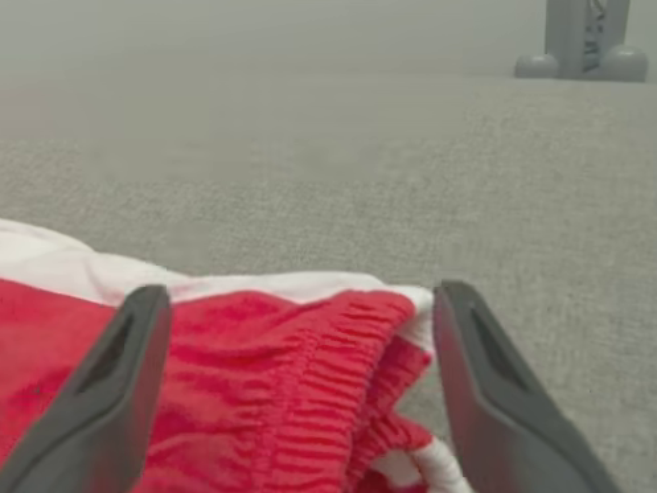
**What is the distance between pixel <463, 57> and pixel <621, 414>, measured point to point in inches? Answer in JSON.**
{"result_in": 19.7}

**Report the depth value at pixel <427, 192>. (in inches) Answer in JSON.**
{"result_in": 9.9}

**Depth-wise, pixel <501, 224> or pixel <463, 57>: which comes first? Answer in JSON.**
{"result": "pixel <501, 224>"}

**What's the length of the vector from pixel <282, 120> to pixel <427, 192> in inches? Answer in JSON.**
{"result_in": 3.9}

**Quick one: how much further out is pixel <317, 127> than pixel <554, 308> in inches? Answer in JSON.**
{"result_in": 4.3}

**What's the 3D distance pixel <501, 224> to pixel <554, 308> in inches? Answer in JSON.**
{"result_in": 1.7}

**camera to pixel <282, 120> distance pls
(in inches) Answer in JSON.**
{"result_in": 12.5}

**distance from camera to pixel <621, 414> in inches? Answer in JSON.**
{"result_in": 6.6}

